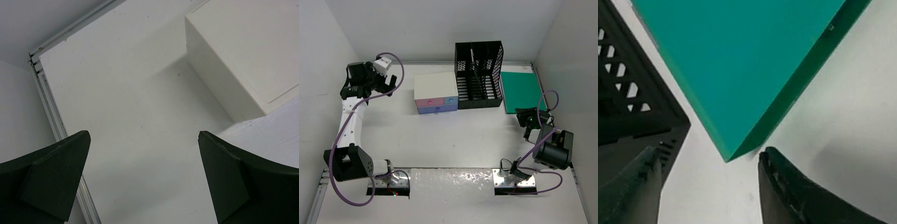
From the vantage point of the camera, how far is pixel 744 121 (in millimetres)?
193

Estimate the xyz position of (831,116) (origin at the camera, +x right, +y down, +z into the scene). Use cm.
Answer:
(3.6, 0.2, 17.9)

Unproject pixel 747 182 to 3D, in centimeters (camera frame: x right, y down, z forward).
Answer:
(0.0, 3.9, 22.7)

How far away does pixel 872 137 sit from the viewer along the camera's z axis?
16.5 centimetres

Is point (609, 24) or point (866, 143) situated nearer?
point (866, 143)

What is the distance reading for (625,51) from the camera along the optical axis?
28.0 centimetres

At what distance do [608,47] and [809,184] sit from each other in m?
0.217

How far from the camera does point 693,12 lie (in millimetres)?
209

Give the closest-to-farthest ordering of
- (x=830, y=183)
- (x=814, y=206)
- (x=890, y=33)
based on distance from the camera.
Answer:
(x=814, y=206)
(x=890, y=33)
(x=830, y=183)

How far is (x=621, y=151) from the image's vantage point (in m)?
0.233

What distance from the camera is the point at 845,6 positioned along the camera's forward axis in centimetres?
15.1

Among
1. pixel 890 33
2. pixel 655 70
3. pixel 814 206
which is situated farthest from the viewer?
pixel 655 70

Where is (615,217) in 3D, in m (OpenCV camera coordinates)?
(-0.027, 0.022, 0.082)

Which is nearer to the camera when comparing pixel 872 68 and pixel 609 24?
pixel 872 68

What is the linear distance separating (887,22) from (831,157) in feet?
0.205

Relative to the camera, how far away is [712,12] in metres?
0.199

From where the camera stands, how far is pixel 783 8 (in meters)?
0.167

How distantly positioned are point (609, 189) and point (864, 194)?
0.360 feet

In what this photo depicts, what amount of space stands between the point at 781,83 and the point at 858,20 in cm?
4.0

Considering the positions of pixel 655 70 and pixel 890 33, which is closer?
pixel 890 33

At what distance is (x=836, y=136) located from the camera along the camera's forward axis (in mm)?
178

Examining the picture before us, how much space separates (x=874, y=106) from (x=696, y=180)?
0.465 feet
